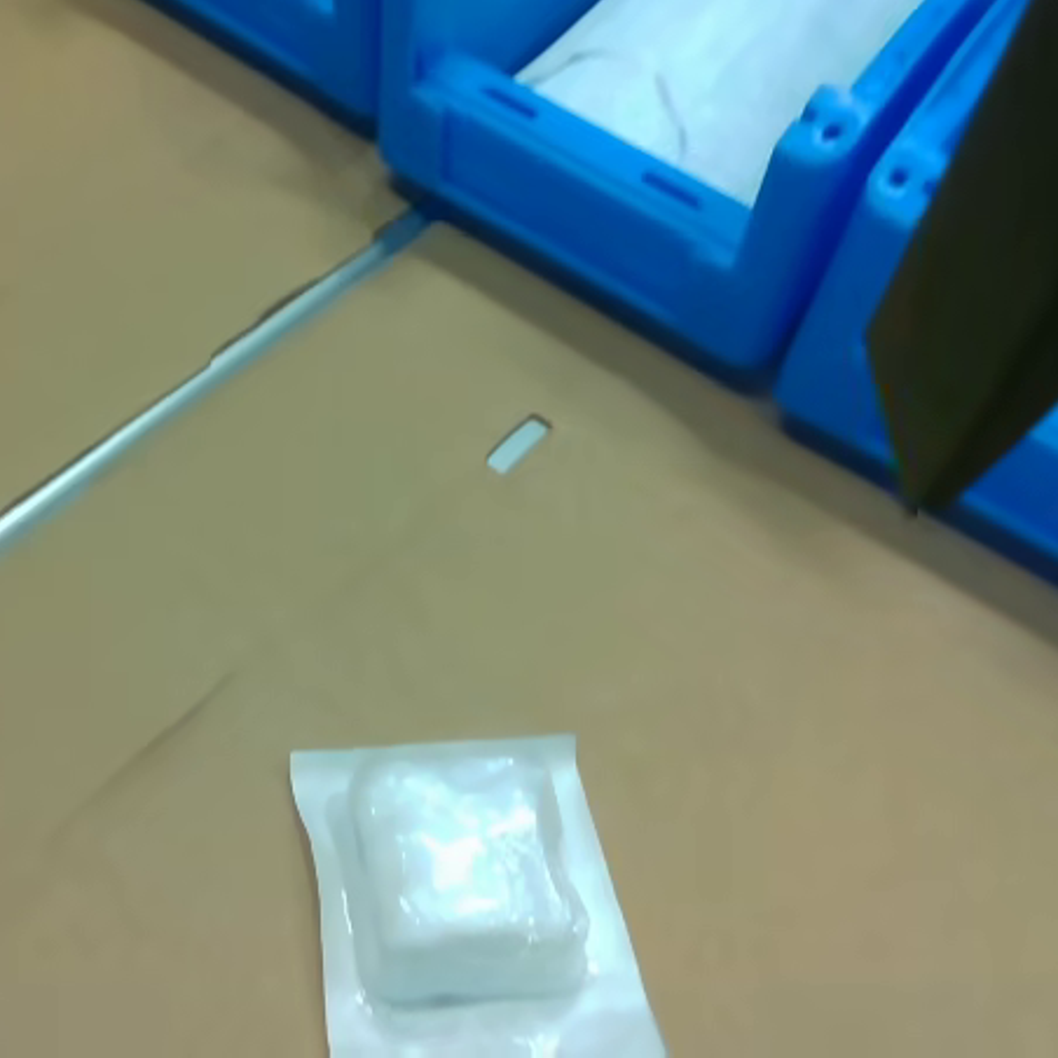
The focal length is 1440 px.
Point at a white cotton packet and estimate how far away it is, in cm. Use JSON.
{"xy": [476, 939], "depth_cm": 31.3}
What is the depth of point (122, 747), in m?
0.36
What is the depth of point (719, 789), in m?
0.37
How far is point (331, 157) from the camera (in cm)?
51.4
